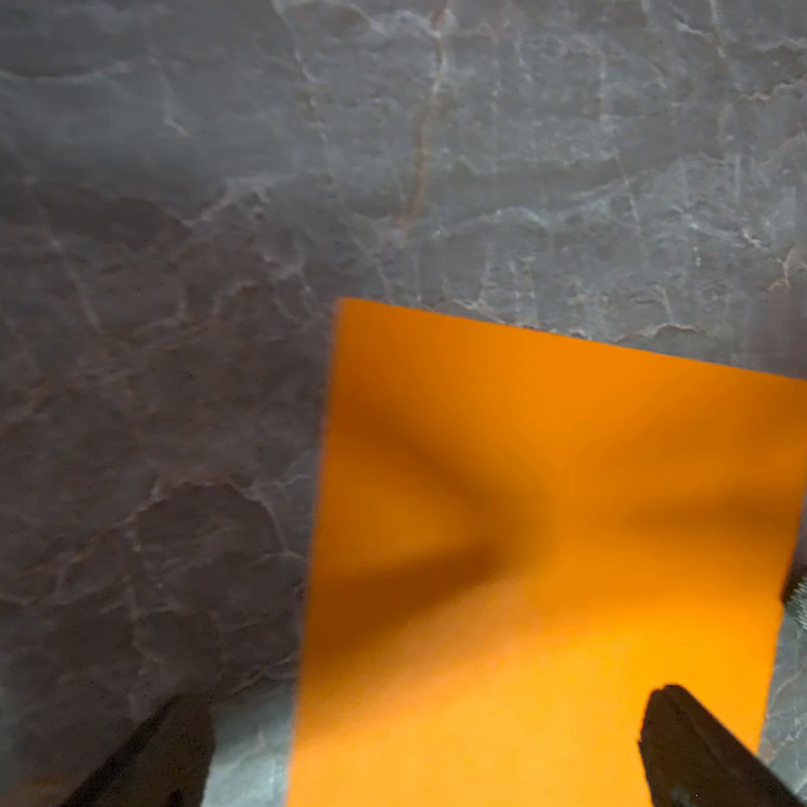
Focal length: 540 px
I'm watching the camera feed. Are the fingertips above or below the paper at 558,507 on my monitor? In the image, the fingertips are below the paper at 558,507.
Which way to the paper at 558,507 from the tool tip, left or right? To reach the paper at 558,507, the hand has to go right.
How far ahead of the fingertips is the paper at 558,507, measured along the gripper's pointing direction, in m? The remaining forward travel before the fingers are even with the paper at 558,507 is 0.039 metres.
